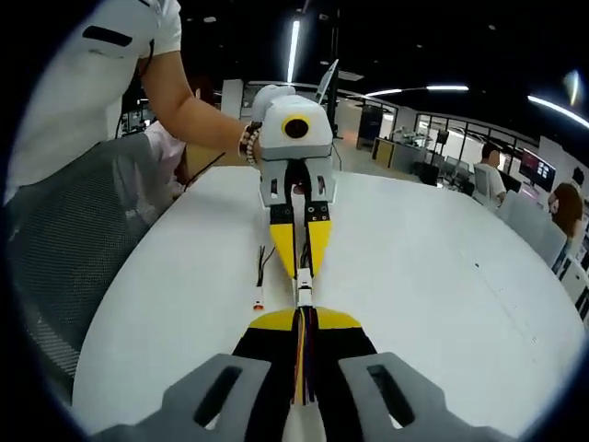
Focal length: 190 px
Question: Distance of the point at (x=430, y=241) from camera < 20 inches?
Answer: Yes.

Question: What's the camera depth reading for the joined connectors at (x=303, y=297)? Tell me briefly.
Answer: I'd say 5.4 inches.

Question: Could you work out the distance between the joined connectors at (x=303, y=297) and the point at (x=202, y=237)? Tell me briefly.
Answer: That's roughly 7.7 inches.

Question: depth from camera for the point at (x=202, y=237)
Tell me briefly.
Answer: It's roughly 10.3 inches from the lens.

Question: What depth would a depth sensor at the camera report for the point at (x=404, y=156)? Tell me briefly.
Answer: Around 159.3 inches.

